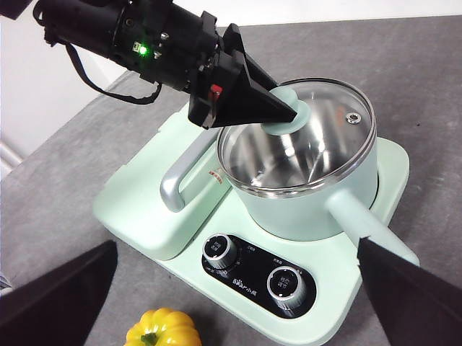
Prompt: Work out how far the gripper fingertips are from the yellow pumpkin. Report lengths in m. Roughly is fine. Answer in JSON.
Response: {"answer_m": 0.26}

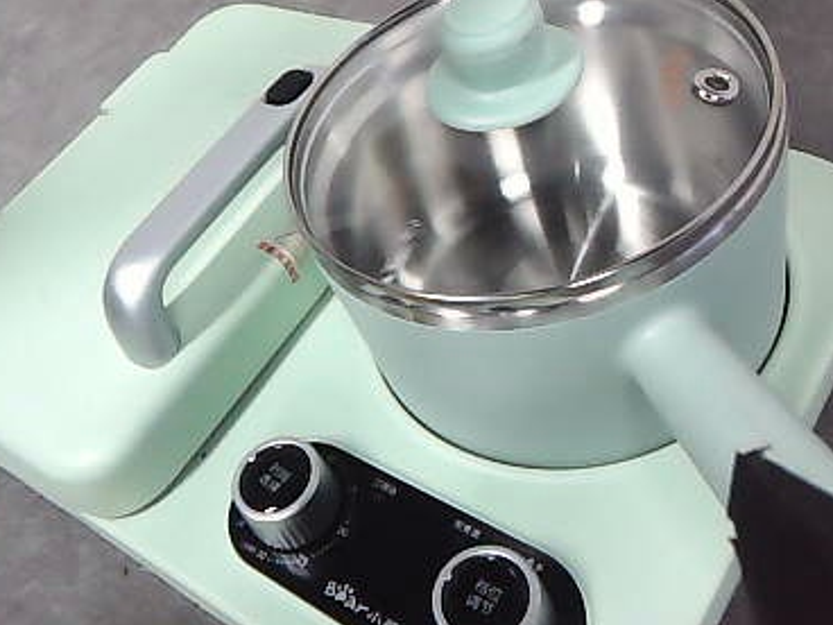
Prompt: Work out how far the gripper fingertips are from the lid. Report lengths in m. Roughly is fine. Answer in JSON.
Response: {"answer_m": 0.20}

